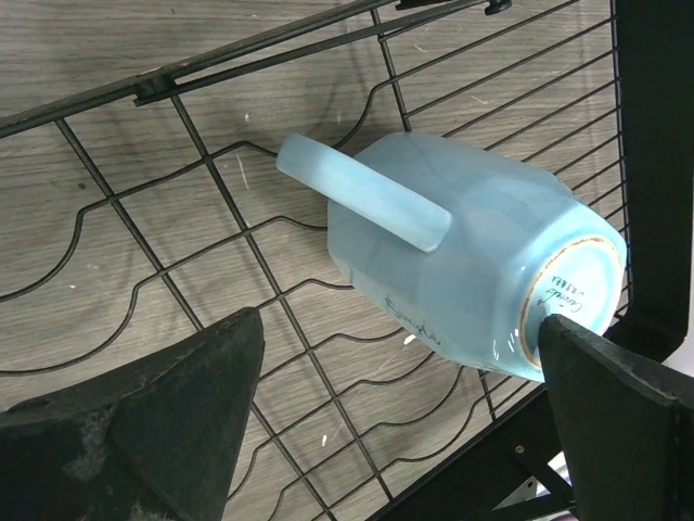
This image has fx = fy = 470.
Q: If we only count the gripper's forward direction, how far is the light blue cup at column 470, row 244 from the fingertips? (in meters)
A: The light blue cup at column 470, row 244 is 0.017 meters ahead.
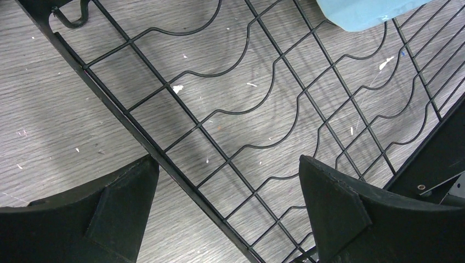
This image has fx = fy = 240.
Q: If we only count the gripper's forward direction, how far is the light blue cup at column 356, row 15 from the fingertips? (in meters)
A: The light blue cup at column 356, row 15 is 0.108 meters ahead.
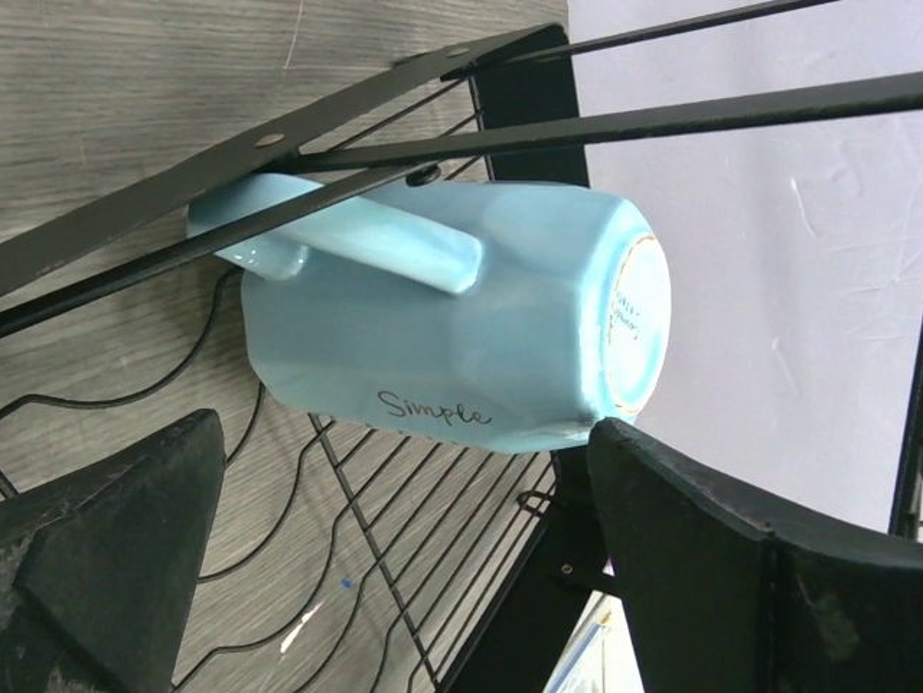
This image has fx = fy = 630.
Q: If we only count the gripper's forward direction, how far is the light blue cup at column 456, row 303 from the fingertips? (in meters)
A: The light blue cup at column 456, row 303 is 0.023 meters ahead.
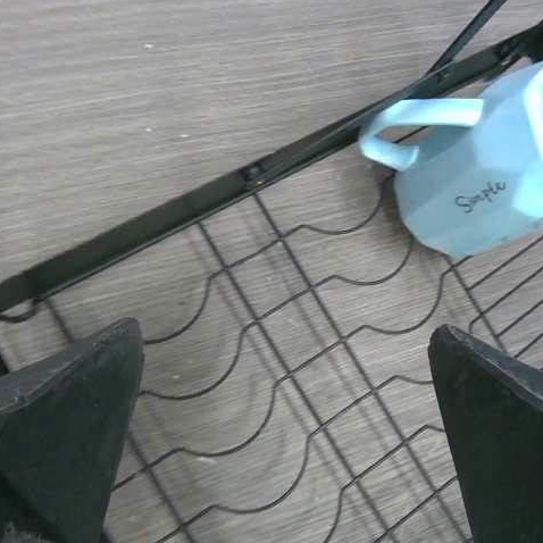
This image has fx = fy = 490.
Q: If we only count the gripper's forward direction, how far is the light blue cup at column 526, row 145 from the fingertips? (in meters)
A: The light blue cup at column 526, row 145 is 0.098 meters ahead.
